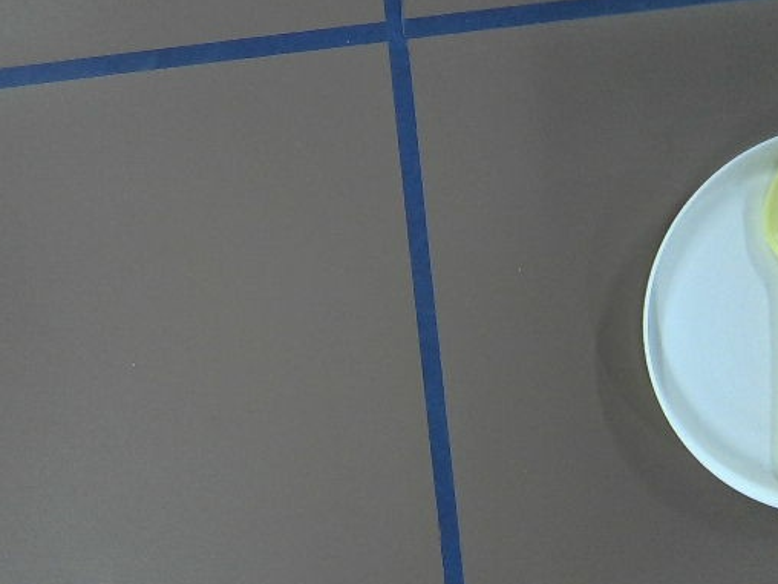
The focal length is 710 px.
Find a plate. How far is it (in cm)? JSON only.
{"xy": [708, 365], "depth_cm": 35.7}
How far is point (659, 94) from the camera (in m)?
0.356
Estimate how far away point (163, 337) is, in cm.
37.1
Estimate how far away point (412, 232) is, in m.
0.364
